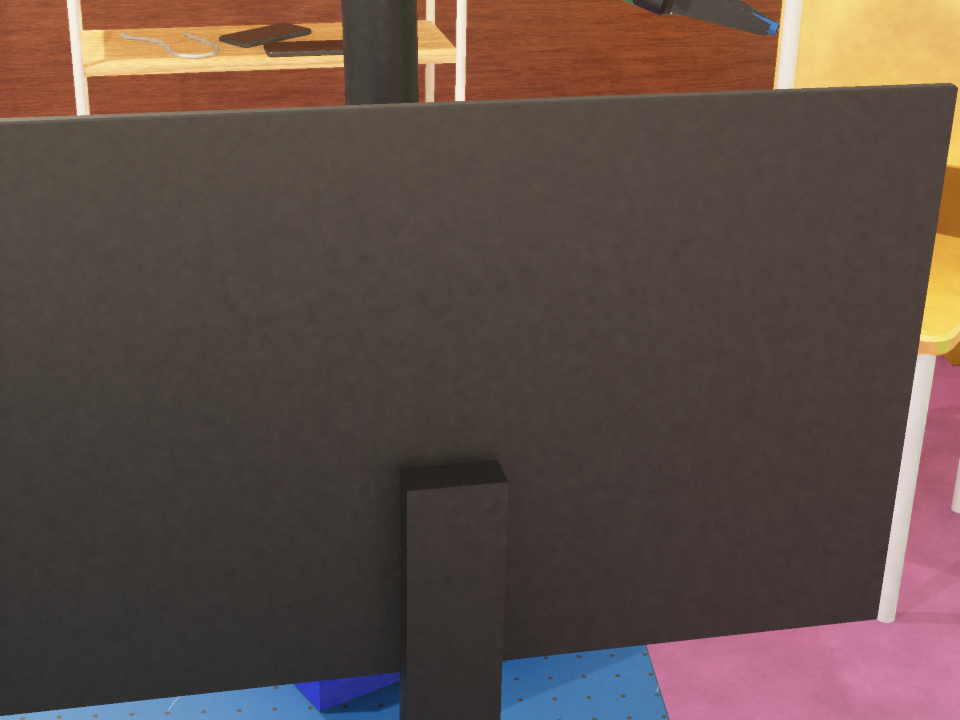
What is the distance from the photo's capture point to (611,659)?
3.846ft

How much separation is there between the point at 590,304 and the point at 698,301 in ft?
0.200

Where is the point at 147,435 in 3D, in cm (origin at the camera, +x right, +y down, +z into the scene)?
(-17.3, 3.9, 81.6)

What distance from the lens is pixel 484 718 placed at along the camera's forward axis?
2.973 ft

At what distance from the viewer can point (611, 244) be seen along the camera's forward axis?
826 millimetres

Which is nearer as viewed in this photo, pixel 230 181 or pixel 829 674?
pixel 230 181

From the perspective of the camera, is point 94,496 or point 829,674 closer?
point 94,496

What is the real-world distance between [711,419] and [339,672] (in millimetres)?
258

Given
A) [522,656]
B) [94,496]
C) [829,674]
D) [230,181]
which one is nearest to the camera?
[230,181]

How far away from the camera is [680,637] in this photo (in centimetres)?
94.6

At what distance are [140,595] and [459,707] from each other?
192 millimetres

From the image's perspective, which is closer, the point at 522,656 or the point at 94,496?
the point at 94,496

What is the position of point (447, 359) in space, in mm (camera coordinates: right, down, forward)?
(-17, 0, 834)

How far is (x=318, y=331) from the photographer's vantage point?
812 mm

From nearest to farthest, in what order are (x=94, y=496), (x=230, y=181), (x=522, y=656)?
(x=230, y=181) < (x=94, y=496) < (x=522, y=656)

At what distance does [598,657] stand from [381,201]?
50.8 centimetres

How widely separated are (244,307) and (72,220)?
0.313 feet

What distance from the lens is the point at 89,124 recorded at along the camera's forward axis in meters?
0.742

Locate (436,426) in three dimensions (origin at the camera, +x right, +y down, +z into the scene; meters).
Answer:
(-0.024, 0.036, 0.850)

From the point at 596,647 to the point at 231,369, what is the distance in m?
0.287

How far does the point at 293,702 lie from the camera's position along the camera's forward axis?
111.7 cm

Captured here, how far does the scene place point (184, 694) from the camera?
888 millimetres

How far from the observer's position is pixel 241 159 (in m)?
0.765
